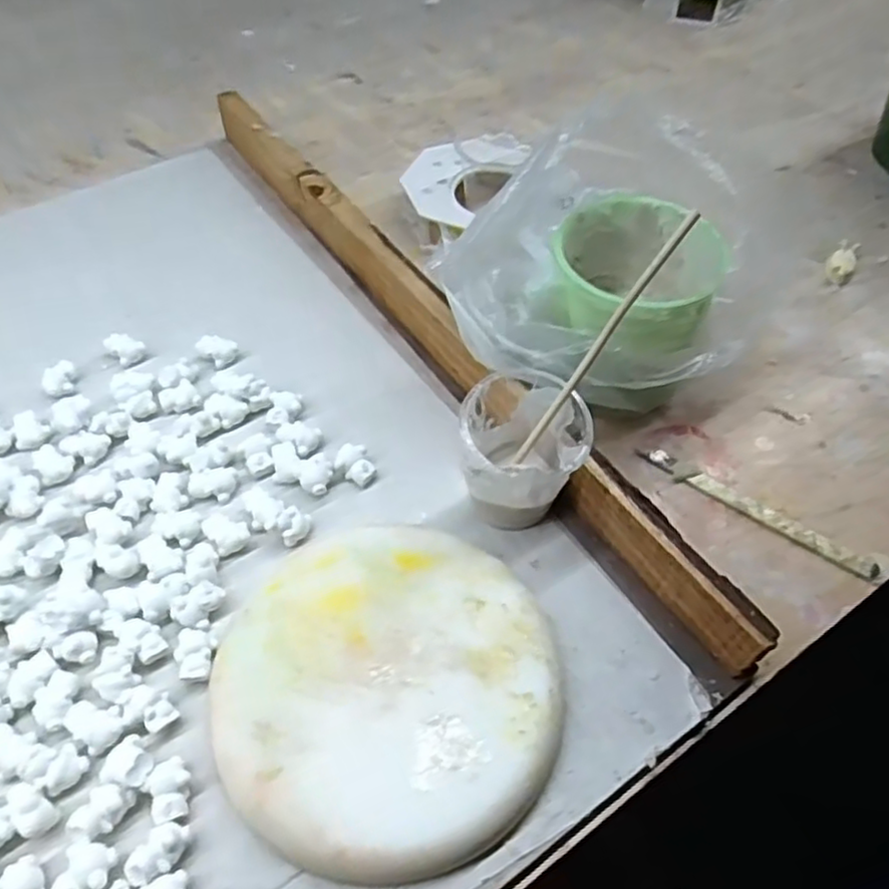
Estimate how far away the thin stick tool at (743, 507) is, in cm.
42.2
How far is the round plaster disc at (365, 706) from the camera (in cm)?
34.6
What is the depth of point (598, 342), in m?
0.352
